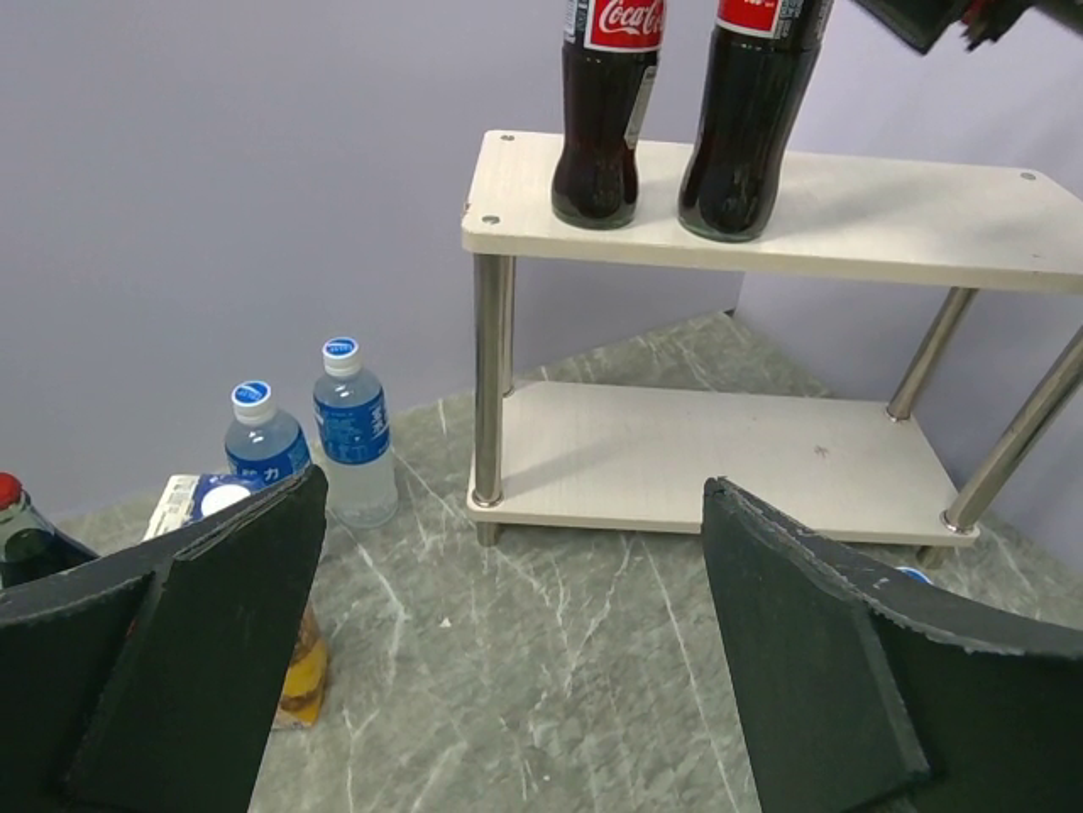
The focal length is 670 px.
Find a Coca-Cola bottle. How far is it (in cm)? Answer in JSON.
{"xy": [611, 34], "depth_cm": 37.0}
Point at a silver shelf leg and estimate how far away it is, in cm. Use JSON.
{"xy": [1061, 380], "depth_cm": 51.8}
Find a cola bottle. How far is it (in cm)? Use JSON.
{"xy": [36, 551], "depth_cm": 36.0}
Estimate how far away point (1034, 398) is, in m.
0.54
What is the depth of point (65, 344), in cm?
57.9
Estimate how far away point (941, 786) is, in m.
0.07
